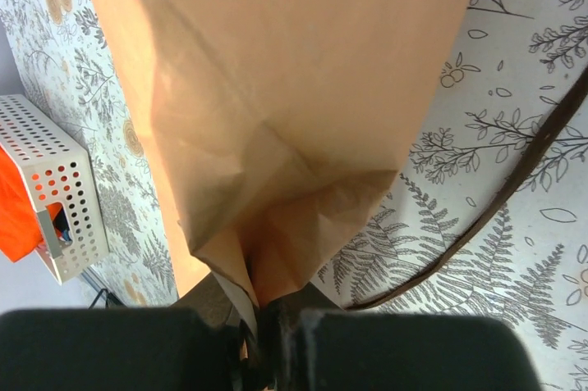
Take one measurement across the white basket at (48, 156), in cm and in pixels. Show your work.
Real size ~ 31.1 cm
Edge pixels: (9, 95), (91, 263)
Size in the image = sqrt((91 - 9)**2 + (263 - 95)**2) = 187 px
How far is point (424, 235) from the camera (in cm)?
17.3
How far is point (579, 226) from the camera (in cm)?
12.8
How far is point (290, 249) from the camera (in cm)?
10.4
